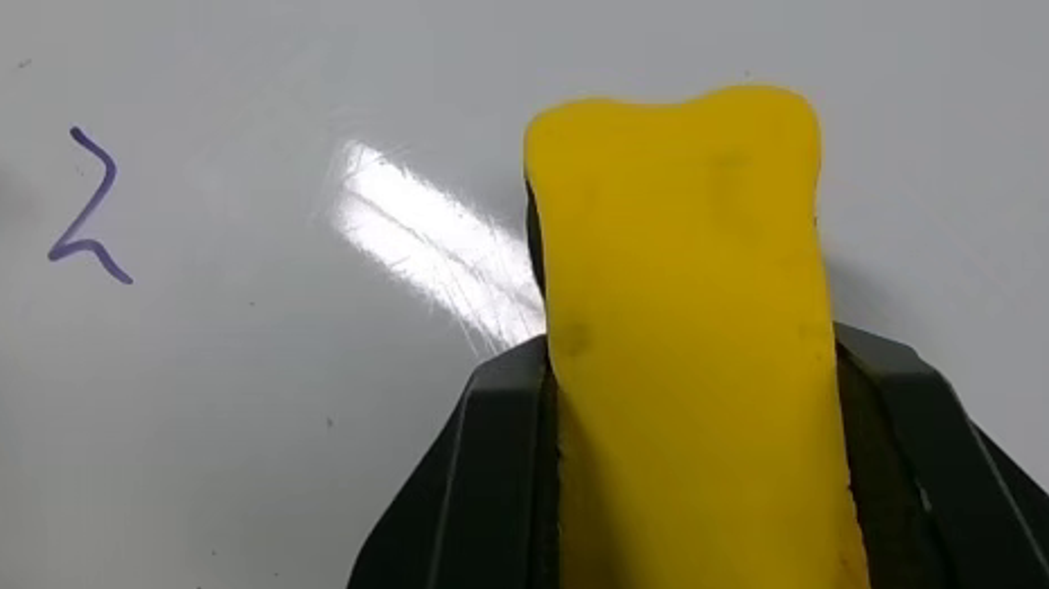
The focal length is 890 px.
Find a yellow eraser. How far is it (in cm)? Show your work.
Position in the image: (711, 549)
Opposite edges: (558, 417), (837, 397)
Span in pixels = √((837 − 558)² + (417 − 397)²) = 280 px
True span ≈ 2.7 cm
Depth = focal length × true span ÷ span in pixels = 890 × 2.7 ÷ 280 = 8.6 cm
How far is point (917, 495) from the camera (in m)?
0.069
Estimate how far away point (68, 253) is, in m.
0.154
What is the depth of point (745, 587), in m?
0.078
